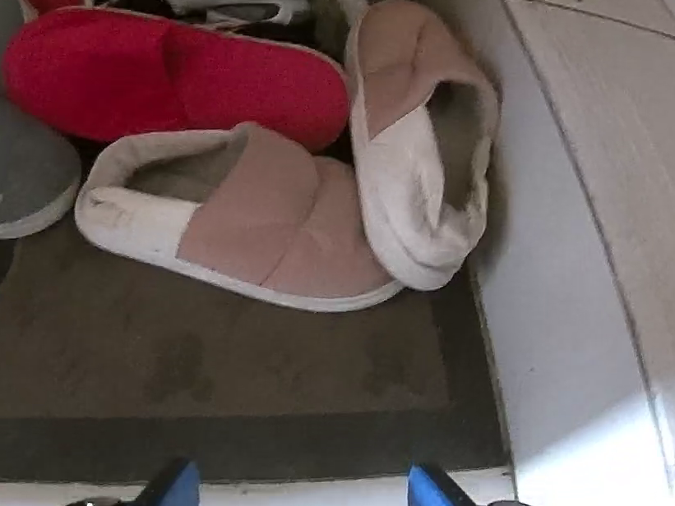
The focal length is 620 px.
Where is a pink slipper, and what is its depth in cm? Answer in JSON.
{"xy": [238, 210], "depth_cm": 40.6}
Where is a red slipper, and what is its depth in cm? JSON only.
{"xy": [96, 73], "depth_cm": 40.1}
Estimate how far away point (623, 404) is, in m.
0.294
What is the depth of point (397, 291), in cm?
47.3
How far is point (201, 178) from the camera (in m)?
0.425
